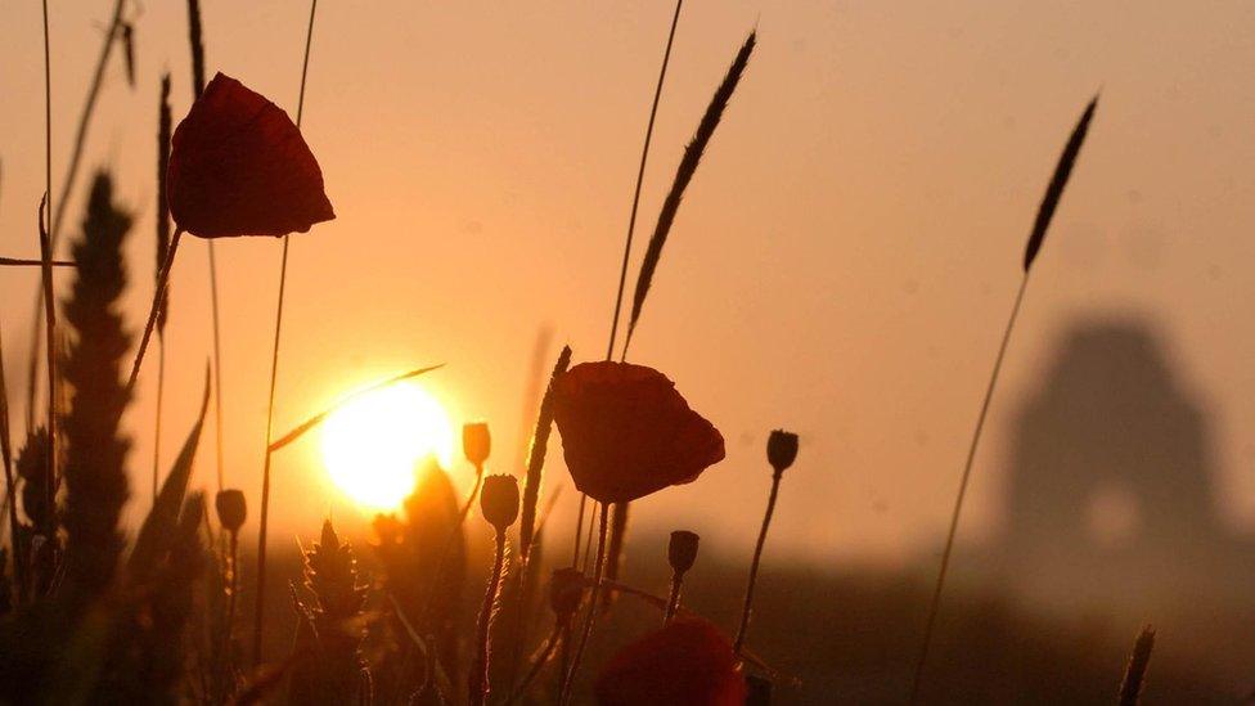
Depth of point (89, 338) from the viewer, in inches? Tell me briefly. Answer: The depth of point (89, 338) is 30.1 inches.
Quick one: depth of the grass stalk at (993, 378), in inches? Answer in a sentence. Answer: Relative to the camera, the grass stalk at (993, 378) sits at a depth of 32.3 inches.
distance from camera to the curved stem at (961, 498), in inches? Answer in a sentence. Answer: Seen from the camera, the curved stem at (961, 498) lies at a depth of 31.9 inches.
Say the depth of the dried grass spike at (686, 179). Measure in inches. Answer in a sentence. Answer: Seen from the camera, the dried grass spike at (686, 179) lies at a depth of 27.3 inches.
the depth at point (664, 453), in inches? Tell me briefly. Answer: Along the camera's viewing axis, point (664, 453) is 25.2 inches out.
